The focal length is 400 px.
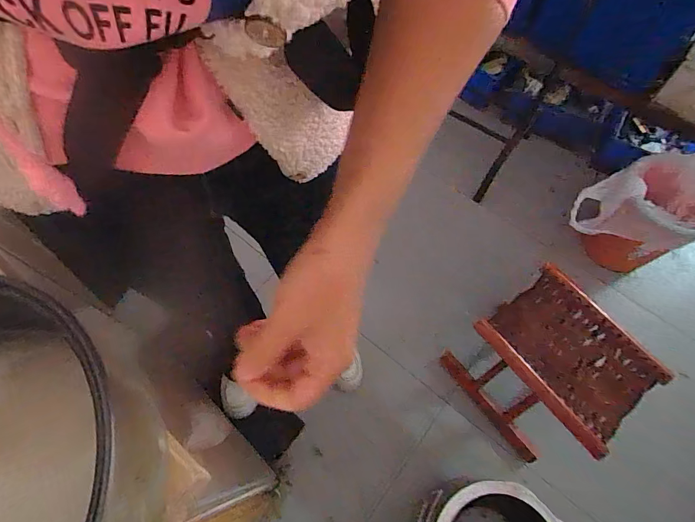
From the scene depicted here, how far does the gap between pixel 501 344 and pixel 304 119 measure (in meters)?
0.668

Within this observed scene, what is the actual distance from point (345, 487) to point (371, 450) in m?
0.107

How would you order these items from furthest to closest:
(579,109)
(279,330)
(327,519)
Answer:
(579,109) → (327,519) → (279,330)

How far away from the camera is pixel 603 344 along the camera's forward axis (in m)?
0.824

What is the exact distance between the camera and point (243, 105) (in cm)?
25.8

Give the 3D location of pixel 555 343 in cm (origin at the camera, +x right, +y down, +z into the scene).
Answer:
(44.2, 17.6, 84.1)

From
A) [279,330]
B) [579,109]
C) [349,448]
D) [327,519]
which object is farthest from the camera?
[579,109]

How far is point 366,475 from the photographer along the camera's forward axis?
0.982 meters

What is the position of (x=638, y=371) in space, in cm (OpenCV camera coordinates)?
(60.0, 22.7, 81.6)

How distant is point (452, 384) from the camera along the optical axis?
106.3 cm

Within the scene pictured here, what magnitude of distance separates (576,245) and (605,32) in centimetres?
65.8

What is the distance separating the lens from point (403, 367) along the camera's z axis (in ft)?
3.670

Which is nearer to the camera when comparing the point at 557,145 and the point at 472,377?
the point at 472,377

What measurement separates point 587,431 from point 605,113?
1064 mm

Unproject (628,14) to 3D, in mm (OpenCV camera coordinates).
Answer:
(767, -674, 1083)

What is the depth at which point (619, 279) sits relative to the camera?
3.993ft

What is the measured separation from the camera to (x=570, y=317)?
86.5cm

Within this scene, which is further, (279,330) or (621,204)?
(621,204)

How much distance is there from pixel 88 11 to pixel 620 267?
1417 mm

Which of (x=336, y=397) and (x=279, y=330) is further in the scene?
(x=336, y=397)

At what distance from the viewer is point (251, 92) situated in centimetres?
25.5

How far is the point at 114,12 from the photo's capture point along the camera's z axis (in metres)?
0.154

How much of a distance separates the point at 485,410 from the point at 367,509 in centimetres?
37.9
